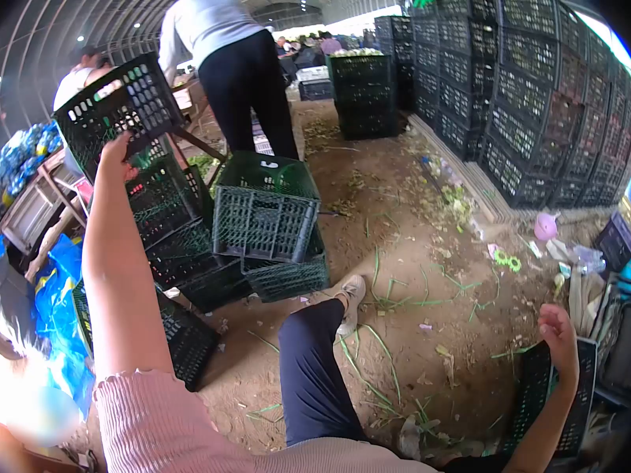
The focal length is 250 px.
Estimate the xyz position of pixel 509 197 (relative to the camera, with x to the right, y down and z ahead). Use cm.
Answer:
(107.3, -22.3, 101.7)

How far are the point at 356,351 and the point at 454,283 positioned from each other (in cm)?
50.9

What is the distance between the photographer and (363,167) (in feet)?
5.213

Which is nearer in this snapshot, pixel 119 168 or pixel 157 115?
pixel 119 168

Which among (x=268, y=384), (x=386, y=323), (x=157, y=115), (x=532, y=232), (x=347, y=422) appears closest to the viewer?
(x=347, y=422)

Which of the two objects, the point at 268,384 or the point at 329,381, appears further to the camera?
the point at 268,384

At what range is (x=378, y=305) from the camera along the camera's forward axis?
0.895 meters

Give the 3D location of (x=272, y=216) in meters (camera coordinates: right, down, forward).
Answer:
(-0.120, -0.058, 0.681)

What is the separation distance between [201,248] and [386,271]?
2.414 feet

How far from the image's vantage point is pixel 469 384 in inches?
24.53

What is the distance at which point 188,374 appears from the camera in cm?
72.7

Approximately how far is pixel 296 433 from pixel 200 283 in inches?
26.56

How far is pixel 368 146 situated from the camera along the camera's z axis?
1.828 metres

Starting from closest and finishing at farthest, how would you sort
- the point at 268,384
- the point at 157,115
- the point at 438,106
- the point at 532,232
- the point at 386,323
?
the point at 157,115
the point at 268,384
the point at 386,323
the point at 532,232
the point at 438,106

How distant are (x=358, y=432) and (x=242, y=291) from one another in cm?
74.5

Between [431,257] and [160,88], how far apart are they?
1.165 m

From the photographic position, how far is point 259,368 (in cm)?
80.2

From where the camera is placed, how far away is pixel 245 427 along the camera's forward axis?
0.644 m

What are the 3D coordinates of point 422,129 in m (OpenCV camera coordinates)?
(0.859, -0.864, 1.692)

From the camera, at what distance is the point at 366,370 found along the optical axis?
0.740 meters

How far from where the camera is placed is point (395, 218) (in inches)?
48.30

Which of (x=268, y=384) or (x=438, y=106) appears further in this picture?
(x=438, y=106)

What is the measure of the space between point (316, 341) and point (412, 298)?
0.588 m
